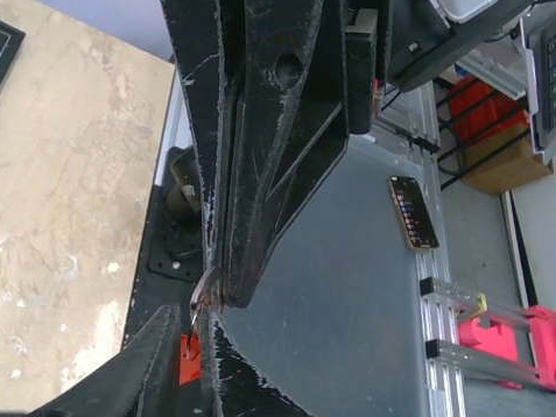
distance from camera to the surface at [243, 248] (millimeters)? 162
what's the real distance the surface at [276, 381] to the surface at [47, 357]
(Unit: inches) 12.0
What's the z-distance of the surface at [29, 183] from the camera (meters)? 0.588
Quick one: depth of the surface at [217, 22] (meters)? 0.144
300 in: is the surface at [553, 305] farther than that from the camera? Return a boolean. false
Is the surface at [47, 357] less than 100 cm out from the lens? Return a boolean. true
